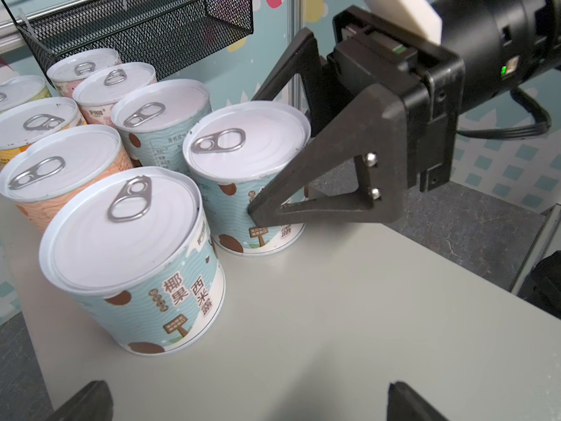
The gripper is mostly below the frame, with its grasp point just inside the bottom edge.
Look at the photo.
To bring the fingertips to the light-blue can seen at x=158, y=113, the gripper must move six centimetres left, seven centimetres up and sixteen centimetres forward.
